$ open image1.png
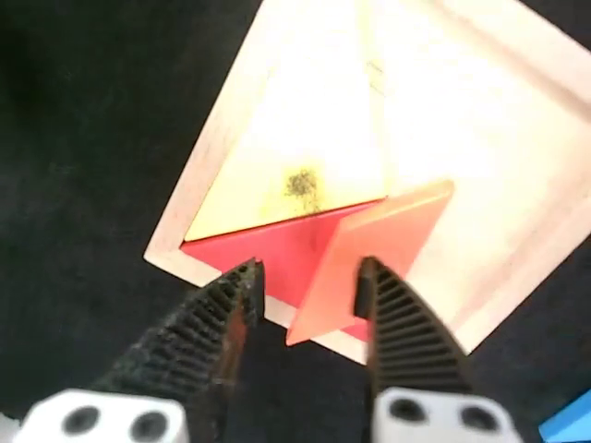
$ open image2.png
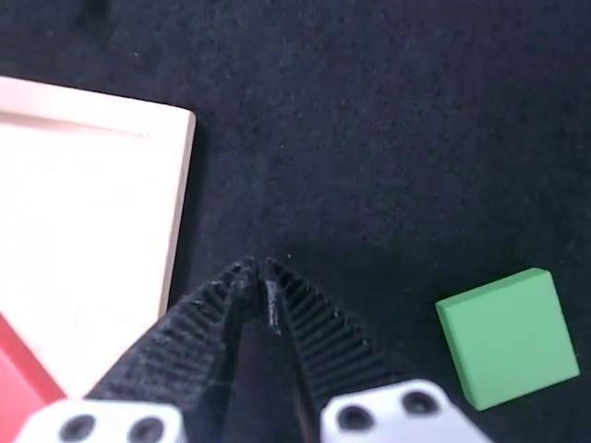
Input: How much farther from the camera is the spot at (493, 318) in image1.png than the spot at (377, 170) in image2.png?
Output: 0.021 m
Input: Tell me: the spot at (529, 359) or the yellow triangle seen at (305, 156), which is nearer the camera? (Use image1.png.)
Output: the yellow triangle seen at (305, 156)
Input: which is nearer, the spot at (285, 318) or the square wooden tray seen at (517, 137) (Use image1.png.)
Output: the square wooden tray seen at (517, 137)
